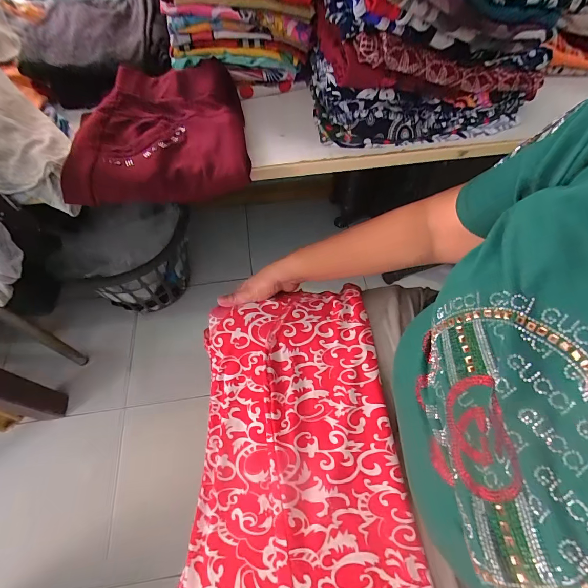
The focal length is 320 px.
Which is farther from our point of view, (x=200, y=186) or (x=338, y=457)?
(x=200, y=186)

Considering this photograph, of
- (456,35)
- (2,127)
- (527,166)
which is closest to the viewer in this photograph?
(527,166)

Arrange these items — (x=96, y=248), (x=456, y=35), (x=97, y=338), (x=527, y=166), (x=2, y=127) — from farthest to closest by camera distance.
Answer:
(x=97, y=338) > (x=96, y=248) > (x=2, y=127) > (x=456, y=35) > (x=527, y=166)

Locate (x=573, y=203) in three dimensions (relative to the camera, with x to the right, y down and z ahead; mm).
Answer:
(172, -56, 199)

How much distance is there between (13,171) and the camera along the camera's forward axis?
0.396 m

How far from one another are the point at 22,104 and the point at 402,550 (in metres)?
0.710

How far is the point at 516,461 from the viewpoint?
19.1 centimetres

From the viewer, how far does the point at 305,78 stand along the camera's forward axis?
19.97 inches

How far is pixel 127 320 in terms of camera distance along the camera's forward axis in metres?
1.023

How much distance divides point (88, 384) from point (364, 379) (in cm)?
89.8

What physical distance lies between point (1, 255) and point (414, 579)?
57.2cm

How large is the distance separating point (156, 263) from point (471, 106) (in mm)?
769

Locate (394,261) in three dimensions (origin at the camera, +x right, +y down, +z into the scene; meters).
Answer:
(0.135, -0.043, 0.435)

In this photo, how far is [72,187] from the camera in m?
0.377

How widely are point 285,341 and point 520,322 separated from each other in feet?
0.979

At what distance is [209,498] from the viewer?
0.430m

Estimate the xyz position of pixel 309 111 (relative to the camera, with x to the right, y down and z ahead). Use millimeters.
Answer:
(26, -299, 528)

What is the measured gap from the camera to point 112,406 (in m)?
0.926

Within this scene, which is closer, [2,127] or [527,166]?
[527,166]

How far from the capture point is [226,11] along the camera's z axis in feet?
1.363

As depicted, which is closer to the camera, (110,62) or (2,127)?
(2,127)

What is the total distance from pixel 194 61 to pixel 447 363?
0.520 m

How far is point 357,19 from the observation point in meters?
0.334
